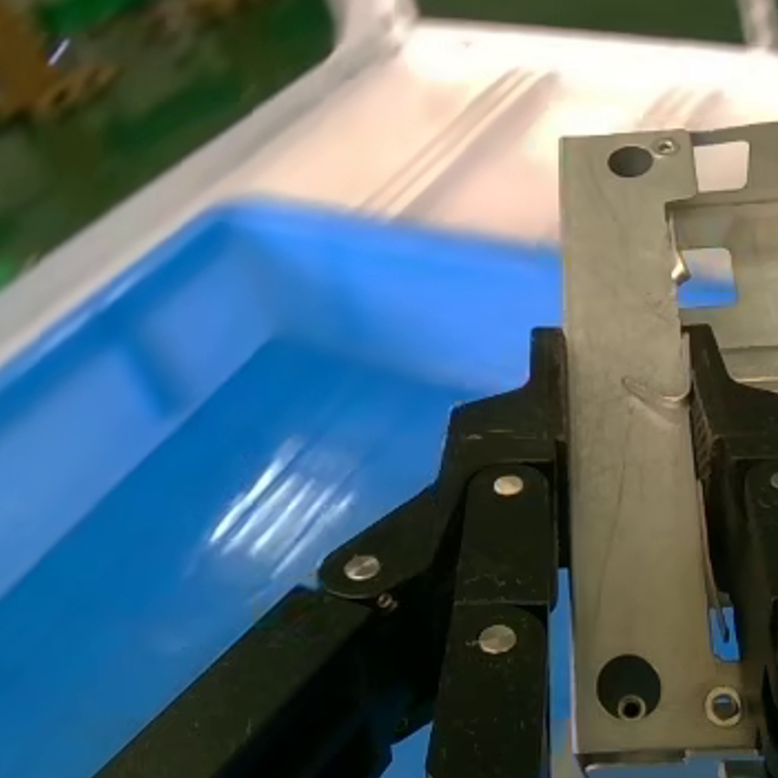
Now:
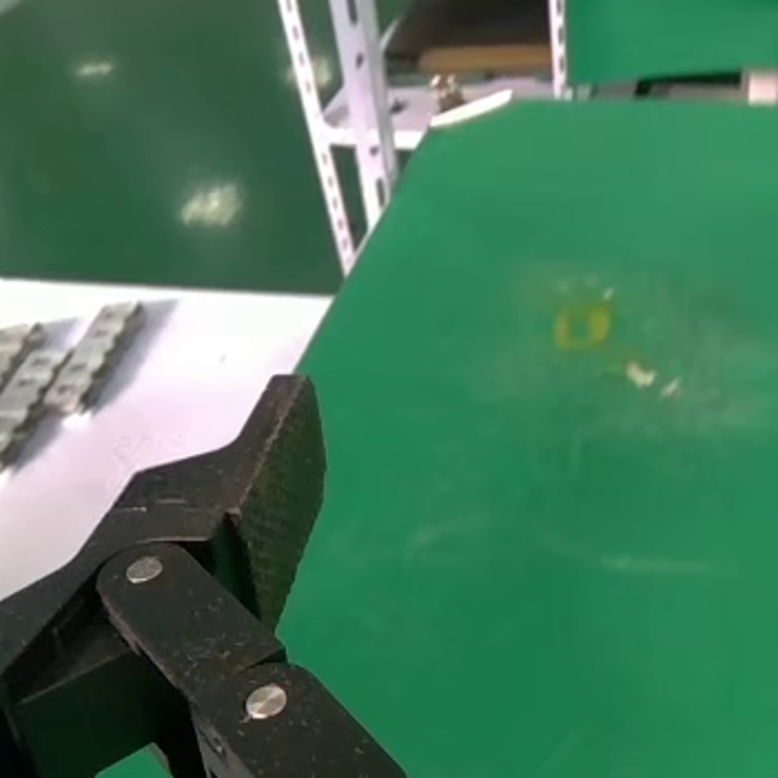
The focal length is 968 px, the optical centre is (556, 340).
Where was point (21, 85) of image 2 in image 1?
hidden
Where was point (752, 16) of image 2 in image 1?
out of view
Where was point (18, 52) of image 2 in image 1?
hidden
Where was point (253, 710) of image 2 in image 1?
on the gripper
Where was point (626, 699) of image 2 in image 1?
out of view
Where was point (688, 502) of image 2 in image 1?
out of view
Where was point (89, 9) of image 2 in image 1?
hidden
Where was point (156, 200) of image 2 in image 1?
hidden
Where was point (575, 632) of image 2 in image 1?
out of view
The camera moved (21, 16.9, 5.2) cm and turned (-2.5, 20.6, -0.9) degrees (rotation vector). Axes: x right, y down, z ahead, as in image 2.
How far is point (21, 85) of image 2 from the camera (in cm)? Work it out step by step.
Match in image 1: hidden, so can't triangulate
Depth by eye ≈ 264.7 cm
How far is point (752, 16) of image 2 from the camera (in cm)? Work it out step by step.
Match in image 1: out of view, so can't triangulate
Depth by eye ≈ 117.1 cm
